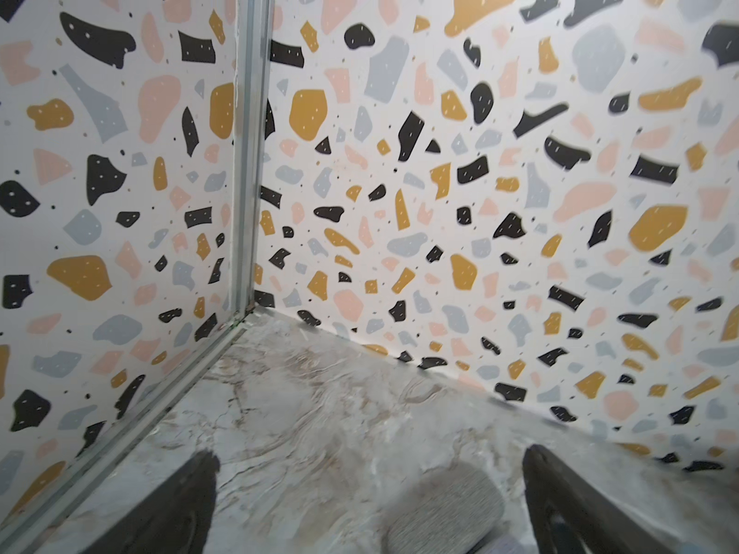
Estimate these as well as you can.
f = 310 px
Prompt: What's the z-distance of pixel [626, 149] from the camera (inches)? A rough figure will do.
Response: 15 in

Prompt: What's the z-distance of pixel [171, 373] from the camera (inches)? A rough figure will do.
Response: 18 in

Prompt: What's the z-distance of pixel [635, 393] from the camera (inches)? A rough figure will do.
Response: 20 in

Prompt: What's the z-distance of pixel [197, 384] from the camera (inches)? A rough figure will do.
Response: 16 in

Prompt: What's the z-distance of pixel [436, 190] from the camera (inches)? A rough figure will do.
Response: 18 in

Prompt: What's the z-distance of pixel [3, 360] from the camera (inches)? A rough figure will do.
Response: 10 in

